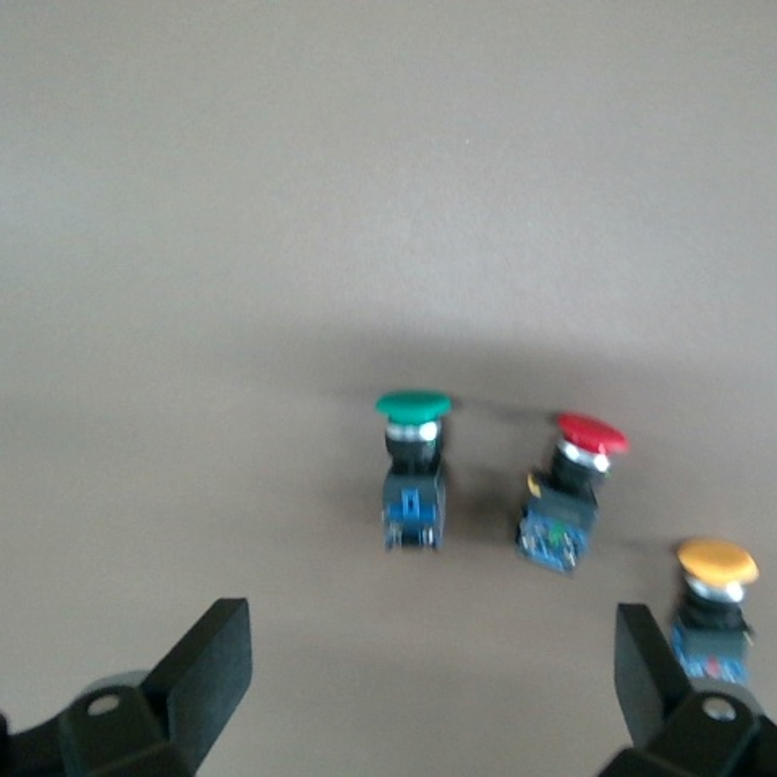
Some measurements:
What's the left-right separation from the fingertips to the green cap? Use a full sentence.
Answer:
For the fingers to line up with the green cap, the hand should shift 0.9in to the left.
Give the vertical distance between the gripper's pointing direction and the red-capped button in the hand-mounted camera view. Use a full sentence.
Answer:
According to the wrist camera, the red-capped button sits relative to the claw's center line at 0.7in up.
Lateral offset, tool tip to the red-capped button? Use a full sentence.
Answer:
To be in line with the red-capped button, the fingertips should slide 2.8in to the right.
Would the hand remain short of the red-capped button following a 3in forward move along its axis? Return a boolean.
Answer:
True
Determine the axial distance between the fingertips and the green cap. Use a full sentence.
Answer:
Along the tool axis, the green cap sits beyond the tool tip by 6.1in.
